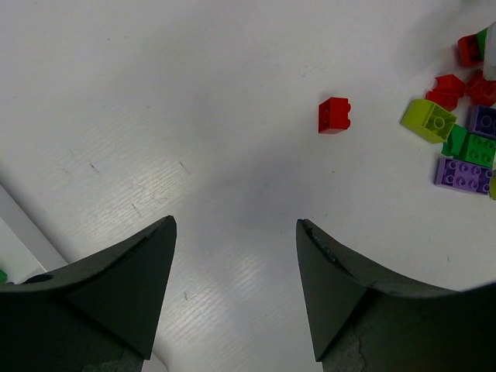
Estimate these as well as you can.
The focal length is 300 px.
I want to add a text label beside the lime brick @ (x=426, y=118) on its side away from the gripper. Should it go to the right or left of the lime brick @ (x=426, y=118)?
right
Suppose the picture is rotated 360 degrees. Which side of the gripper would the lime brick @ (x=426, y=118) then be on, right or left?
right
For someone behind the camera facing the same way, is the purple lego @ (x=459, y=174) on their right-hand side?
yes
